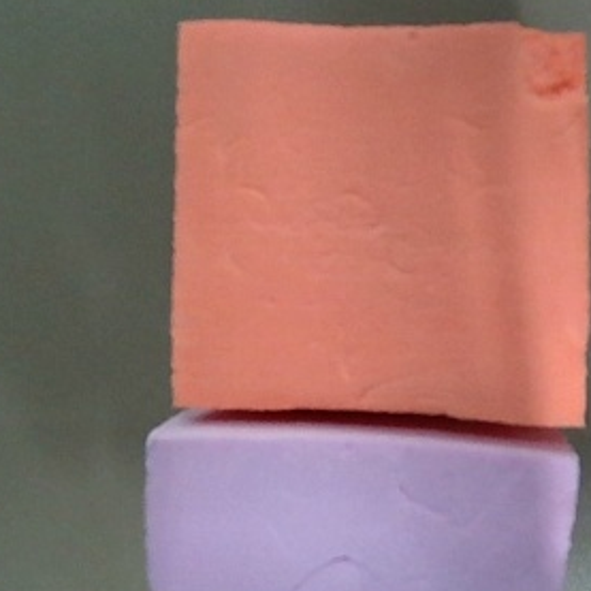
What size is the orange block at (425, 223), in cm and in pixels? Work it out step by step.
Physical size: about 6.1 cm
Endpoints: (176, 222), (588, 225)
Apparent size = sqrt((588 - 176)^2 + (225 - 222)^2) = 412 px
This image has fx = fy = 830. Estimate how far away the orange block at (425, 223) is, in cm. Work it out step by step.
Distance = focal length * physical size / apparent size = 830 * 6.1 / 412 = 12.3 cm
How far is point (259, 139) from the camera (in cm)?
12.2
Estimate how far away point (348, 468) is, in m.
0.117
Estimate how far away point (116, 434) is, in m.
0.187
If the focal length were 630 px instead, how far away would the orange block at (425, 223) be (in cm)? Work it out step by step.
Distance = focal length * physical size / apparent size = 630 * 6.1 / 412 = 9.3 cm
